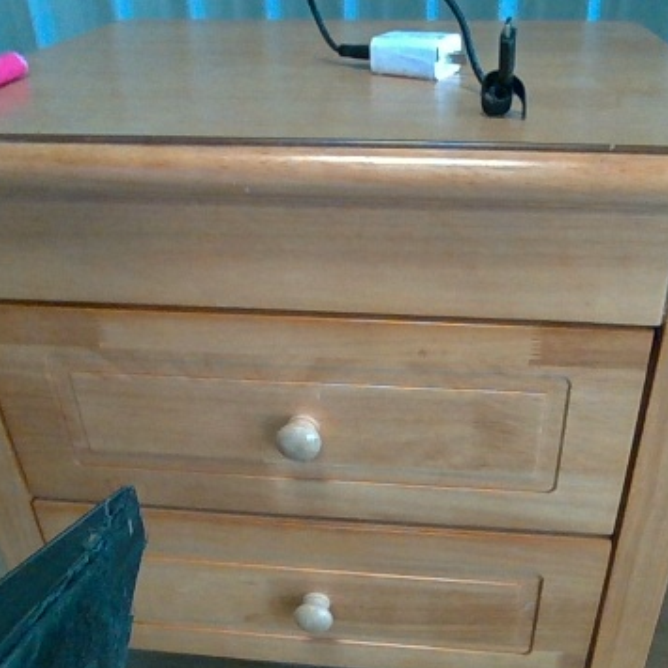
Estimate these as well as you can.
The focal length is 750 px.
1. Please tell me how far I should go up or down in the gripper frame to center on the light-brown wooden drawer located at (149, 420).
196 millimetres down
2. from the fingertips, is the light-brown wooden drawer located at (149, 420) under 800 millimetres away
yes
